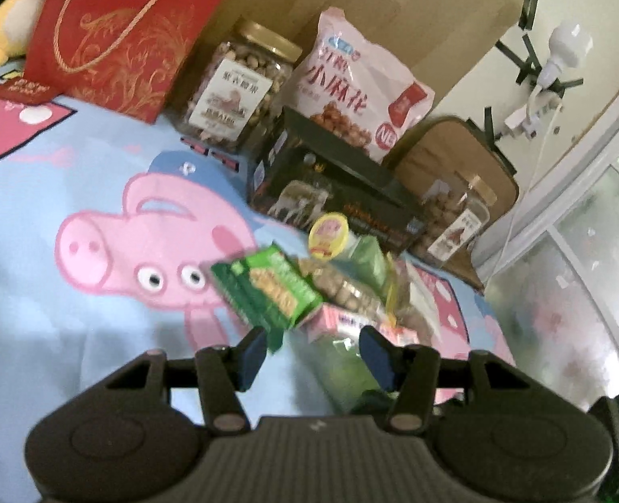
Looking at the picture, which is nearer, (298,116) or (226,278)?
(226,278)

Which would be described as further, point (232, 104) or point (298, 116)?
point (298, 116)

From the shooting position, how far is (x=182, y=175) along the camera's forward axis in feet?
0.827

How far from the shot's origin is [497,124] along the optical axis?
474mm

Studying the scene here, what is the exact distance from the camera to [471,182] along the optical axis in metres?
0.404

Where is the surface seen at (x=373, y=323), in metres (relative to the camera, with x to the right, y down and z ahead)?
(0.052, 0.059, 0.234)

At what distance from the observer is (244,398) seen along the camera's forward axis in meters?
0.154

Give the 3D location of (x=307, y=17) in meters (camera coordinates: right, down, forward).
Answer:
(-0.005, -0.324, 0.320)

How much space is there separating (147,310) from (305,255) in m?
0.164

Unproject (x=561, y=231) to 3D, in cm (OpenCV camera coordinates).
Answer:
(61.4, -5.6, 53.7)

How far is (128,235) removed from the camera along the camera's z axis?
0.570 feet

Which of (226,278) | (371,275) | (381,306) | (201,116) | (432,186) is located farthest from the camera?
(432,186)

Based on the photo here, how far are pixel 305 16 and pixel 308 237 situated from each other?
312 mm

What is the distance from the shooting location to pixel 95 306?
12.9 cm

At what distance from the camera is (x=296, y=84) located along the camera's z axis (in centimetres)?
34.4

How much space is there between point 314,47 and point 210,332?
14.26 inches

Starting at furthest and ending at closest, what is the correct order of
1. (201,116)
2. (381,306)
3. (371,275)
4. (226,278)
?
(201,116) > (371,275) > (381,306) > (226,278)

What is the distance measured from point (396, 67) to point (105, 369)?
482 mm

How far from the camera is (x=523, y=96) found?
1.392ft

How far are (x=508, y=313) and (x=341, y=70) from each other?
0.651 m

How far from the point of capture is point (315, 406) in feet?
0.578

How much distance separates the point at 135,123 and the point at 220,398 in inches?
12.20
